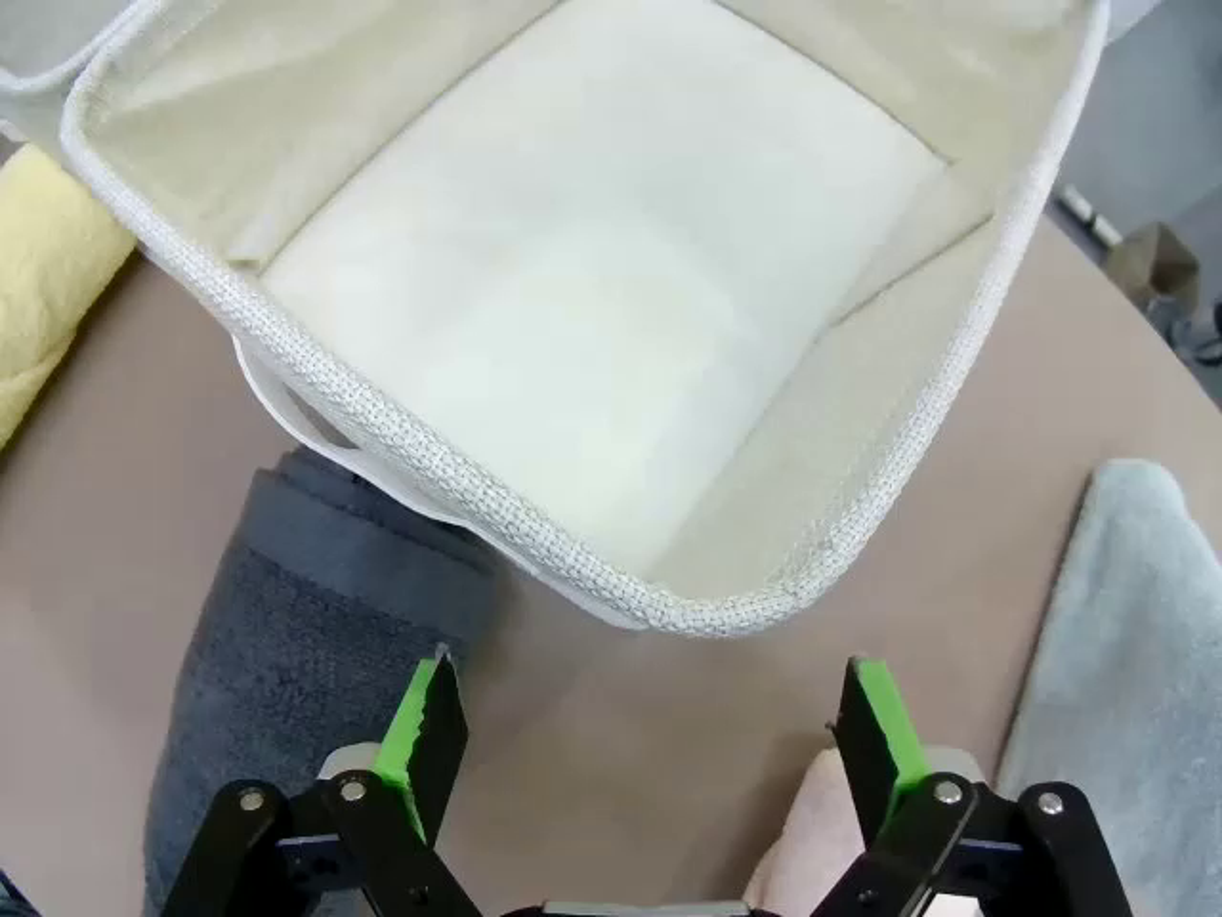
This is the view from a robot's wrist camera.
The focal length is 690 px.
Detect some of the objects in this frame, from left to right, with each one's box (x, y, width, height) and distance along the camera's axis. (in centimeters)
- yellow towel: [0, 145, 134, 302]; 19.7 cm
- white fabric storage basket: [63, 0, 1043, 636]; 26.5 cm
- dark gray towel: [145, 449, 348, 464]; 17.0 cm
- light gray towel: [999, 460, 223, 457]; 20.0 cm

